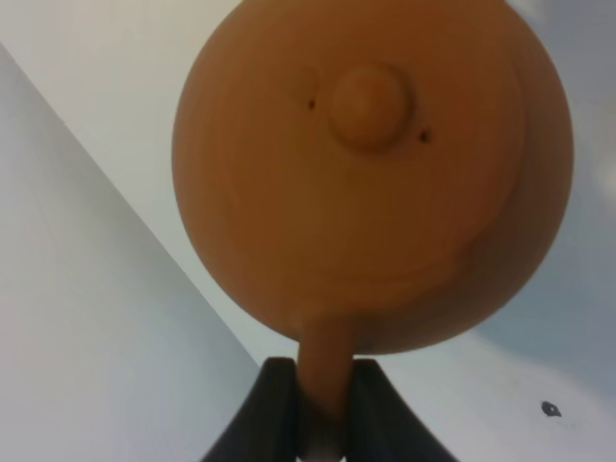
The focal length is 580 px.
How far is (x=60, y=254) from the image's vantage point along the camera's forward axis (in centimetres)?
46.7

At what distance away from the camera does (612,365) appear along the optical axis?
20.8 cm

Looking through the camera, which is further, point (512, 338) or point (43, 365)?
point (43, 365)

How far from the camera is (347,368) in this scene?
101 mm

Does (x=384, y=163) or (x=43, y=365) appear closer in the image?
(x=384, y=163)

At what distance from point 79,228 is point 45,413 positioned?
143 mm

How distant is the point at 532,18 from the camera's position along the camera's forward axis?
0.169 meters

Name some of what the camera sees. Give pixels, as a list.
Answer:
- brown teapot (371, 173)

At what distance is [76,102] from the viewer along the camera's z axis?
19.57 inches

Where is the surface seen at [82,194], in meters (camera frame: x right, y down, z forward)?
(-0.184, -0.026, 0.490)

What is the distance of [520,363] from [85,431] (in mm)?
333

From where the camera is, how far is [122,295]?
47.1 cm

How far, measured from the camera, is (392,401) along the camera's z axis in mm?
89

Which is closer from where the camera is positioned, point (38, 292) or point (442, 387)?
point (442, 387)

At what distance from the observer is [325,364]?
0.100 meters

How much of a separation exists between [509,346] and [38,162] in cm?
40.6

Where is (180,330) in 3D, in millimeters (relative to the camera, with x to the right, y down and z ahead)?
(-100, 84, 474)

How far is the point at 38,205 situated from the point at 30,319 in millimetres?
92
